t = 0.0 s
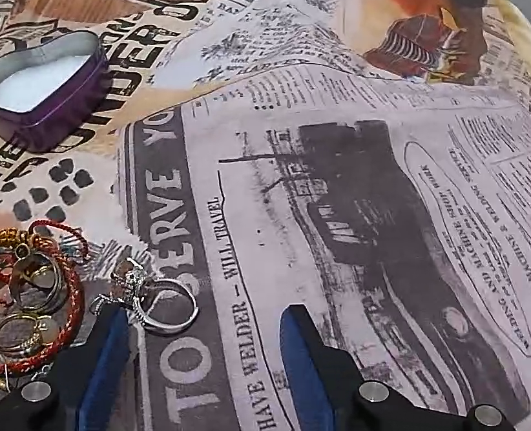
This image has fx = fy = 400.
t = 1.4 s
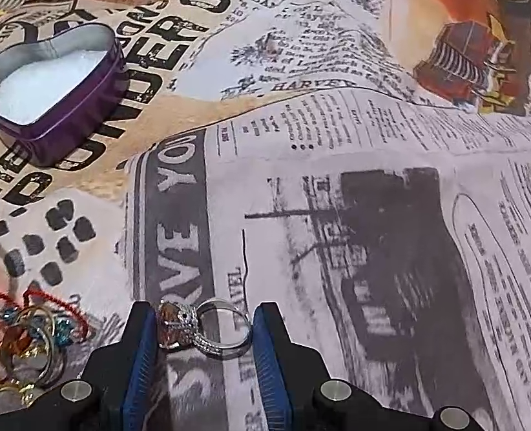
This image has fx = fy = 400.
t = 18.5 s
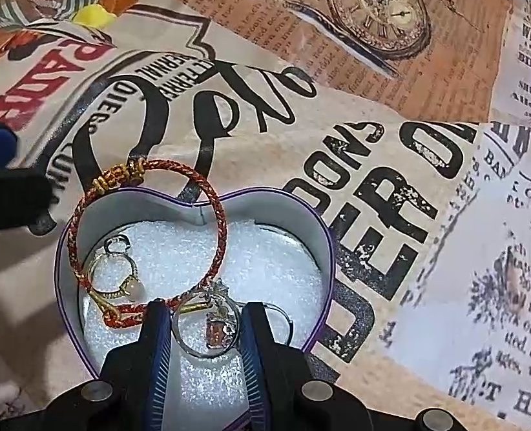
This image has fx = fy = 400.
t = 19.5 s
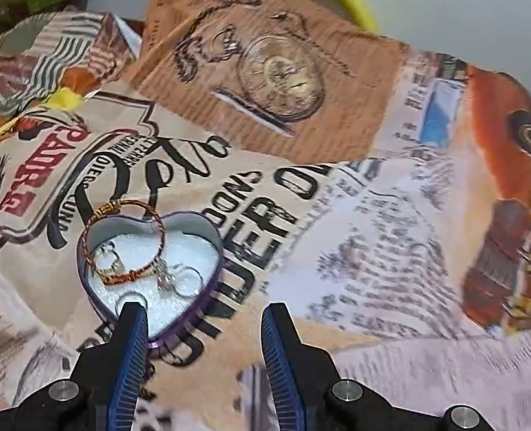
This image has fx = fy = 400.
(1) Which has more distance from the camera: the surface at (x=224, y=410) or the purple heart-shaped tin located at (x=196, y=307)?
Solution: purple heart-shaped tin located at (x=196, y=307)
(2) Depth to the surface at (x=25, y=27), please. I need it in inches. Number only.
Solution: 34.8
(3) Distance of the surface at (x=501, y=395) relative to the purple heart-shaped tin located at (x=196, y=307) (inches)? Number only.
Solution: 9.2
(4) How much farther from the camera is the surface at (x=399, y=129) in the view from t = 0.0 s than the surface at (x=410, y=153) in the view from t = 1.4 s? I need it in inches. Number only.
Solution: 1.2
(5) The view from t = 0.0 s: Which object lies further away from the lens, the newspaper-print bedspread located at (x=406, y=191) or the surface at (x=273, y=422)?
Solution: newspaper-print bedspread located at (x=406, y=191)
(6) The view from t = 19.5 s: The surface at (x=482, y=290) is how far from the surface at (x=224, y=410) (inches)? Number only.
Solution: 10.1
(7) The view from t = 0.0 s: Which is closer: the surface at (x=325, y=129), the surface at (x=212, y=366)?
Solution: surface at (x=212, y=366)
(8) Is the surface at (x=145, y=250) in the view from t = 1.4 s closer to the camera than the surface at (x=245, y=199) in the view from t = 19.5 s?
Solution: yes
